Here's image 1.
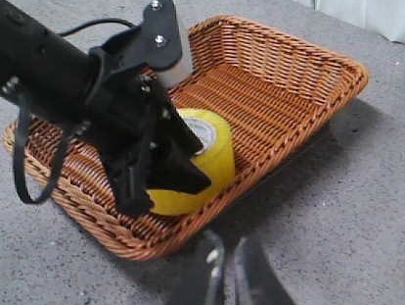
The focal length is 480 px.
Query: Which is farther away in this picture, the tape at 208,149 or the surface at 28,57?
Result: tape at 208,149
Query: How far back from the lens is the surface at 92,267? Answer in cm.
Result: 44.5
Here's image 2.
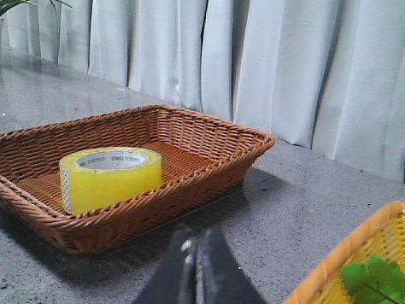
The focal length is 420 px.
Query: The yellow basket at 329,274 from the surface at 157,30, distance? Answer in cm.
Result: 76.1
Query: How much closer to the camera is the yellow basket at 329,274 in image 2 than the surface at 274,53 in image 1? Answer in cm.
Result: 28.8
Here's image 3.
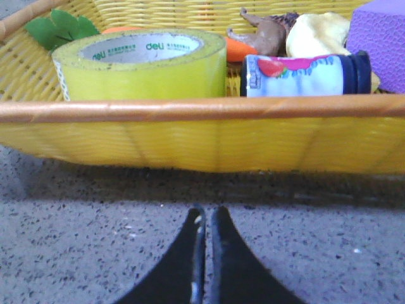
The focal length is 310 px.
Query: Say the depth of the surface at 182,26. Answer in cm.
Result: 36.1
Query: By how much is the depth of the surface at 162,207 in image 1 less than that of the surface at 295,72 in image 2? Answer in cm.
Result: 27.9
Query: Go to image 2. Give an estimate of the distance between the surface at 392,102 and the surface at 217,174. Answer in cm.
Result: 29.3
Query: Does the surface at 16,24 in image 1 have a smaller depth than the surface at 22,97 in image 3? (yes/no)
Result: No.
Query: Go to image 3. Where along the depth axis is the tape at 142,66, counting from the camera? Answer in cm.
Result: 16.8
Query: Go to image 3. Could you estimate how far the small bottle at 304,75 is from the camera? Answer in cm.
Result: 20.1
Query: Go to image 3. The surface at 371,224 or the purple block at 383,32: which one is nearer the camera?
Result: surface at 371,224
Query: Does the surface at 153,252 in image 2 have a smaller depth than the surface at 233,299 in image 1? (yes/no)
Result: No.
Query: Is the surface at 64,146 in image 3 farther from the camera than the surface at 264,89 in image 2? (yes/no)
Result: No.
